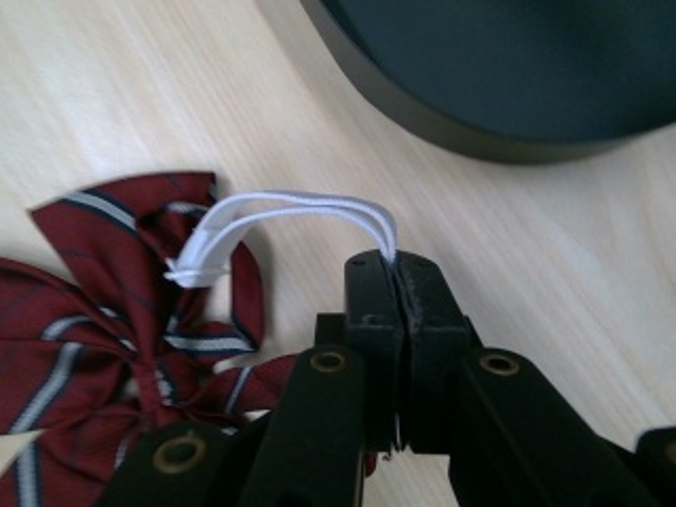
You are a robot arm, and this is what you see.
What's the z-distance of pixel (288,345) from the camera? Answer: 151 mm
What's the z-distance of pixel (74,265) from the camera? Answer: 148 mm
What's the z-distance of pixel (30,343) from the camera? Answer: 148 mm
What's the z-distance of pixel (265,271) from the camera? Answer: 151 mm
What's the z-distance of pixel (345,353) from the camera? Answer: 73 mm
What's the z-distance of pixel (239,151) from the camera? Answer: 152 mm
